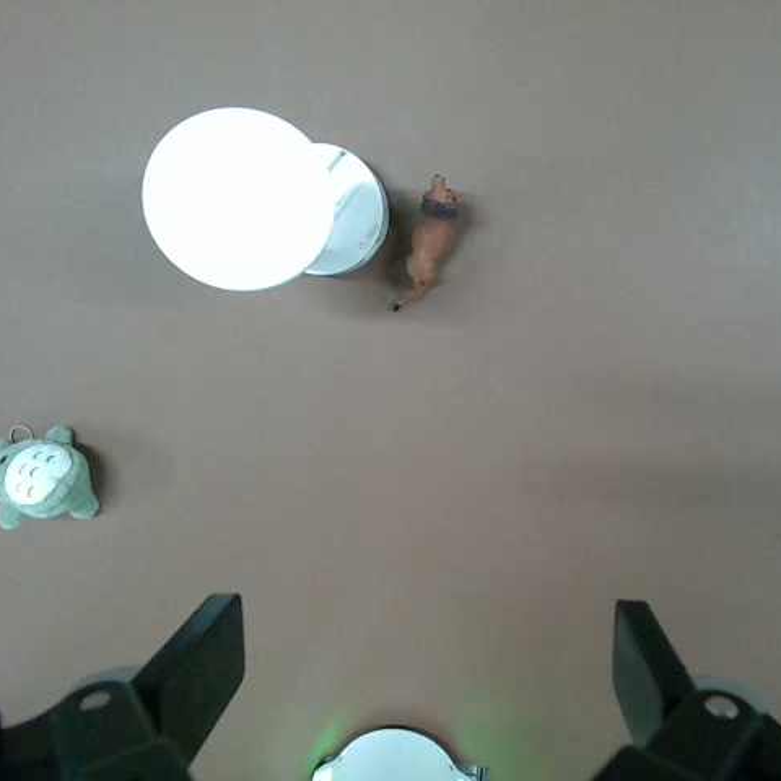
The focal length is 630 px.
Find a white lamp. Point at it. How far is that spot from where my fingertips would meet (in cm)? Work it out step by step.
Where the fingertips would meet: pixel (429, 636), depth ≈ 16.4 cm
White lamp: pixel (253, 207), depth ≈ 39.6 cm
Forward = object depth - fingertip depth = 39.6 - 16.4 = 23.2 cm
Right of the fingertips ≈ -12.6 cm
Down from the fingertips ≈ -18.2 cm
Distance = sqrt(forward^2 + right^2 + down^2) = sqrt(23.2^2 + (-12.6)^2 + (-18.2)^2) = 32.1 cm
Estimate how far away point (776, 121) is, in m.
0.588
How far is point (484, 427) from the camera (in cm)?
64.7
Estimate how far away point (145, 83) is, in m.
0.591
